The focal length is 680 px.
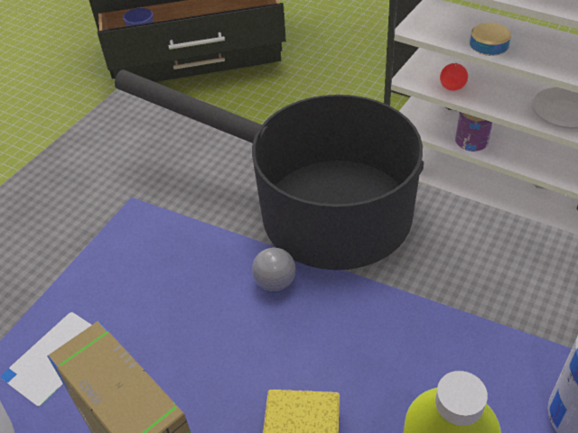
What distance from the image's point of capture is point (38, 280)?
70.1 cm

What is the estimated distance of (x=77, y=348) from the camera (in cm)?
41.4

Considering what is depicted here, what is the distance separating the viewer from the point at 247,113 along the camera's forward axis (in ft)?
6.736

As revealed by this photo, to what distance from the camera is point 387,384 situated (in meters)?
0.596

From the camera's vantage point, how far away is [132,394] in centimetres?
39.0

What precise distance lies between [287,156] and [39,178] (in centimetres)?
29.7

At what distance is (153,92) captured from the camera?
28.38 inches

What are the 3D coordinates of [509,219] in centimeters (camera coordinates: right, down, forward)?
(23.7, 0.3, 72.3)

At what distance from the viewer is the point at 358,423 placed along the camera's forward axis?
57.2cm

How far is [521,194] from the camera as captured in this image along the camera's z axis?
1.734 metres

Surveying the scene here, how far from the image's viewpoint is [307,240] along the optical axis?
2.175ft

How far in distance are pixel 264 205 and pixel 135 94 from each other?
189 millimetres

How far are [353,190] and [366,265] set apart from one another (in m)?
0.106

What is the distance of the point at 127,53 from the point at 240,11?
0.344 m

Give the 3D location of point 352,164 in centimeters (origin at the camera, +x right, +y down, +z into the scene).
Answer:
(7.4, -6.1, 79.0)

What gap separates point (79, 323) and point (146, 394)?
0.295 metres

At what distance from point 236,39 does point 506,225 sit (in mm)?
1434

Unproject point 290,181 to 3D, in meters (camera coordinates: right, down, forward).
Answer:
(0.002, -0.040, 0.775)
